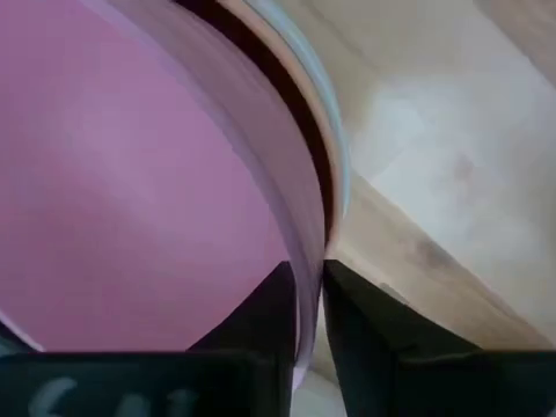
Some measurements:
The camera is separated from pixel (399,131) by 18 cm.
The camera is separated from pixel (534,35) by 15 cm.
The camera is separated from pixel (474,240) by 21 cm.
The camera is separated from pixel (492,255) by 21 cm.
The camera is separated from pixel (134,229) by 16 cm.
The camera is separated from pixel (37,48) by 12 cm.
